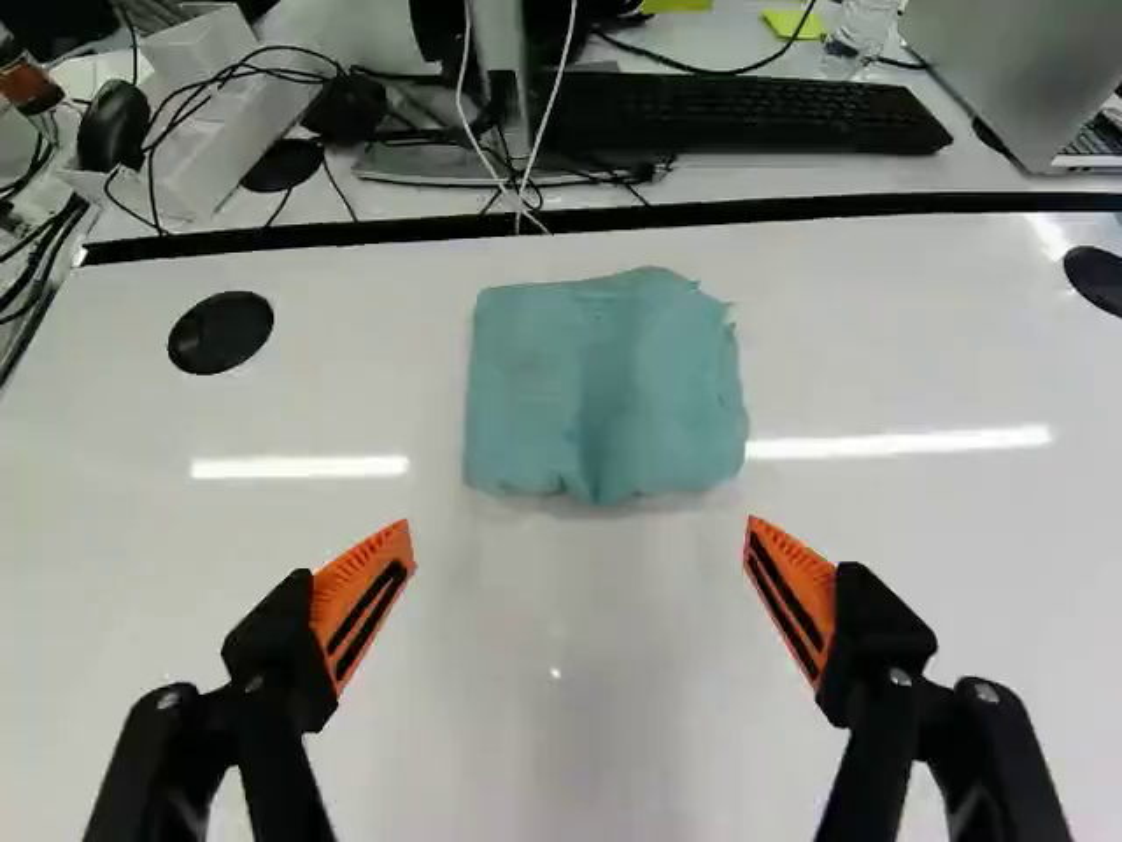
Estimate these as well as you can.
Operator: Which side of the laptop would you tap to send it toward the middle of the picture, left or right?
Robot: right
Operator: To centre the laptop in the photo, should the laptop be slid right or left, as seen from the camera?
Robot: left
